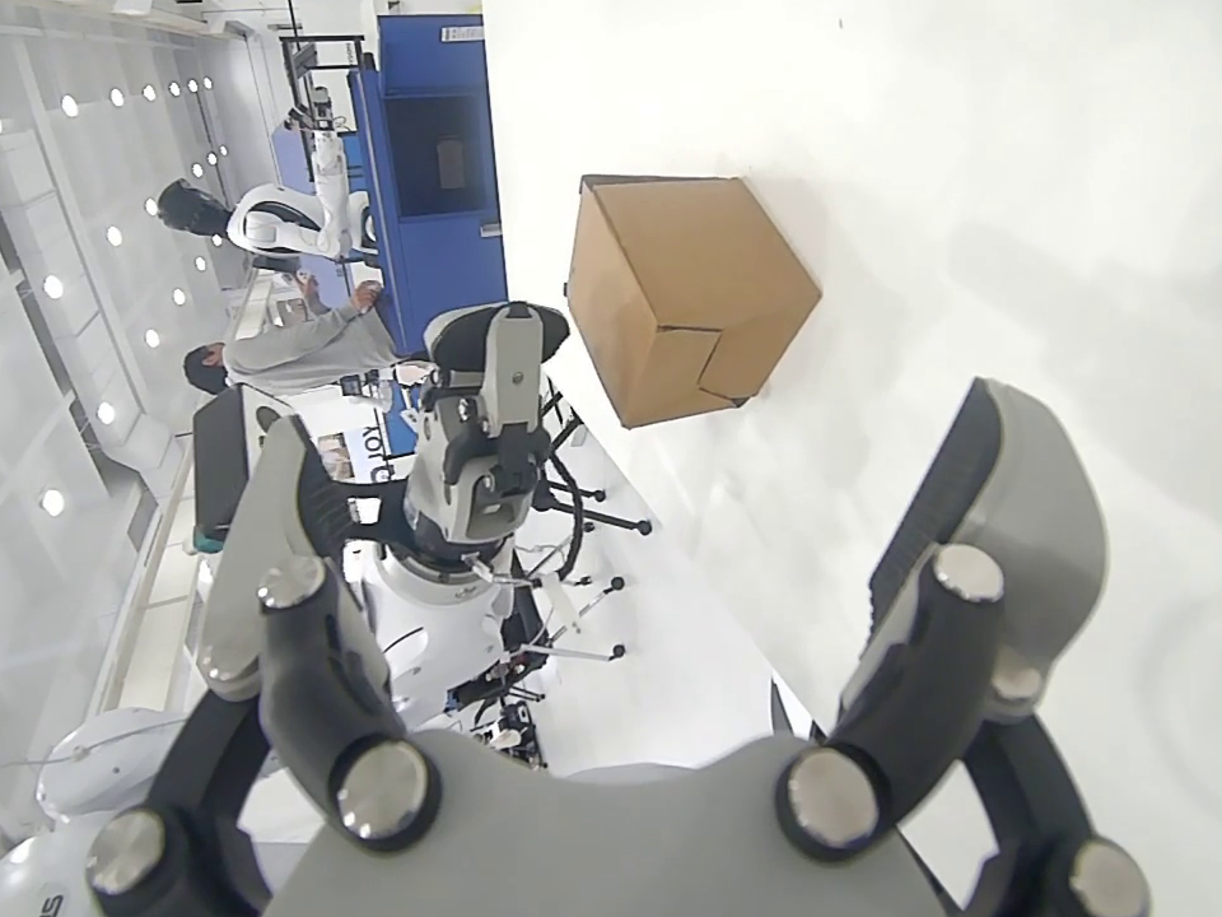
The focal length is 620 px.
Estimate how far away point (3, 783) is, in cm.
355.2
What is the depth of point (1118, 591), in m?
0.175
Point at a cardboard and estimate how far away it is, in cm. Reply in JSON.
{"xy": [689, 294], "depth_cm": 25.8}
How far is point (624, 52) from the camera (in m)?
0.393
